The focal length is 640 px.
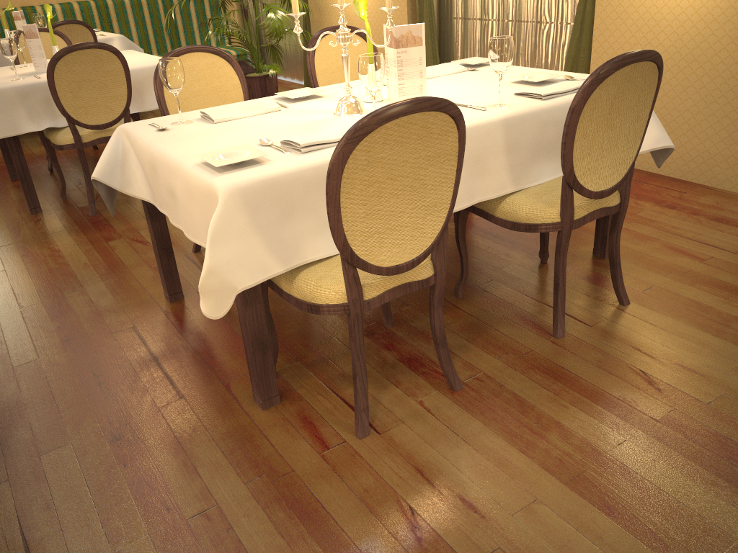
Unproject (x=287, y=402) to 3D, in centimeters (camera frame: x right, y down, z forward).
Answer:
(-26, 40, 205)

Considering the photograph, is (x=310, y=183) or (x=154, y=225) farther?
(x=154, y=225)

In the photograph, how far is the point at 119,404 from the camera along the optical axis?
210 cm

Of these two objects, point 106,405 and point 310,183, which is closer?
point 310,183

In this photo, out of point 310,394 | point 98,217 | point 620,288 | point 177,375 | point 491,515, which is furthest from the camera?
point 98,217

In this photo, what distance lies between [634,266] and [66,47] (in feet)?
9.94

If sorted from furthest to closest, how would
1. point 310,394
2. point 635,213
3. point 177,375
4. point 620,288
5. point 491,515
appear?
point 635,213 > point 620,288 > point 177,375 > point 310,394 > point 491,515

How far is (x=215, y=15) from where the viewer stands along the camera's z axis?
8.06 m

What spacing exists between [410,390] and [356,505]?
50 centimetres

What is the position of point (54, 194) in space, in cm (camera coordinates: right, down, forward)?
(-207, -54, 421)

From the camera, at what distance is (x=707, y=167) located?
3485 millimetres

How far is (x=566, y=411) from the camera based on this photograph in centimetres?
192

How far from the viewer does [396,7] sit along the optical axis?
7.06ft

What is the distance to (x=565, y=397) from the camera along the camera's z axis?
198cm

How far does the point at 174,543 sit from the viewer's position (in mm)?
1576

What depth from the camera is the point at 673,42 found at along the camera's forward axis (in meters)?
3.43

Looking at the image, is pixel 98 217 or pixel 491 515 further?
pixel 98 217

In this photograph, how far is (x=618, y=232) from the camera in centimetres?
233

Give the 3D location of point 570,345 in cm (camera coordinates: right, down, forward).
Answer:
(70, 24, 222)

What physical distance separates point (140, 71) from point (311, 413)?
9.28 feet

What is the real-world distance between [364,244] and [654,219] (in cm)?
208

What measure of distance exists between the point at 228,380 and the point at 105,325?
72 centimetres

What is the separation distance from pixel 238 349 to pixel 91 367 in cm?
53
